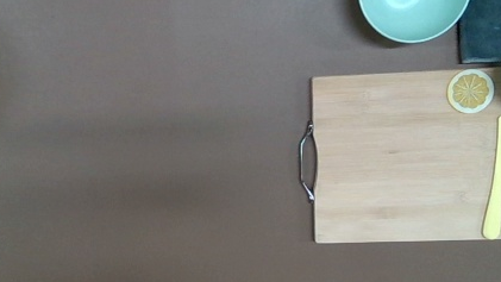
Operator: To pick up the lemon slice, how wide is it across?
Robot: Just about 5.8 cm.
